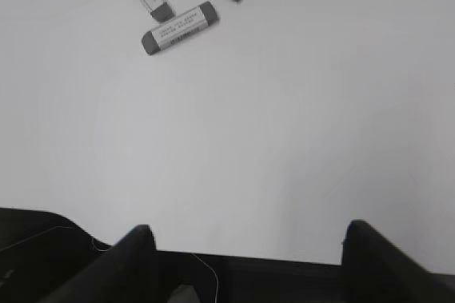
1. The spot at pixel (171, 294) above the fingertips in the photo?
no
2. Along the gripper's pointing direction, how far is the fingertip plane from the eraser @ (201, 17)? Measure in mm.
about 240 millimeters
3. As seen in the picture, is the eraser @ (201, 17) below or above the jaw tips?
above
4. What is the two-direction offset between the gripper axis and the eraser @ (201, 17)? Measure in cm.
3.5 centimeters left / 5.5 centimeters up
